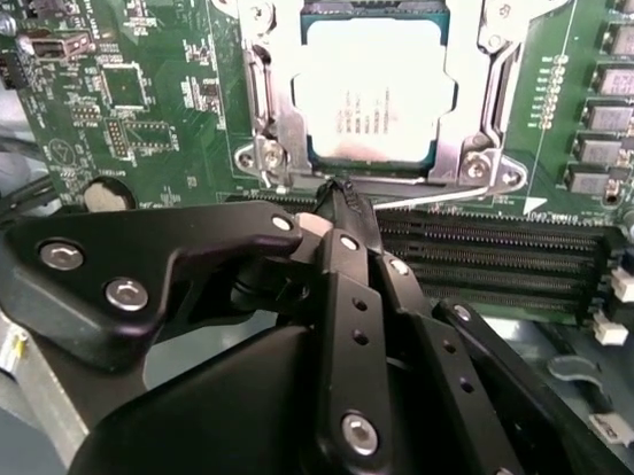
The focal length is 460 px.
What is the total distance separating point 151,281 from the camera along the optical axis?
0.078 metres

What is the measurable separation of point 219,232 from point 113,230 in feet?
0.077

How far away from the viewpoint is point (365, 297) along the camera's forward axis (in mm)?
100

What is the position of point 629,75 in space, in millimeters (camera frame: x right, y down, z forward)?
(85, -44, 124)

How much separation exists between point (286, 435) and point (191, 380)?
0.055ft

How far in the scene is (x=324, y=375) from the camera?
72 mm

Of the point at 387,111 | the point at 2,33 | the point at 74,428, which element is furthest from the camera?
the point at 2,33

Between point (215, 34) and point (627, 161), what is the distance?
139 millimetres

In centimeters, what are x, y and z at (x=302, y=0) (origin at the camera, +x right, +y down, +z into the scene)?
(-0.4, -6.9, 13.3)

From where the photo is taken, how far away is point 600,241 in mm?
156

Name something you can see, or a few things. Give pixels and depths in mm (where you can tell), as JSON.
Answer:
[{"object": "metal socket bracket", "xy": [485, 85], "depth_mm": 136}, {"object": "cpu", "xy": [376, 101], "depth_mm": 143}, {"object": "thin wire lever", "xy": [450, 197]}]

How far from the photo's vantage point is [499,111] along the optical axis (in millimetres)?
141

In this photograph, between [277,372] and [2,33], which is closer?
[277,372]

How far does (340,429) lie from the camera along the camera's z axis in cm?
6.3

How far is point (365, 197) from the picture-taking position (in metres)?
0.162

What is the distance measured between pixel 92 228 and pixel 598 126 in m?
0.137

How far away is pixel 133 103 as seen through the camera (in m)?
0.173

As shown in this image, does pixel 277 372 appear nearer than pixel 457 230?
Yes
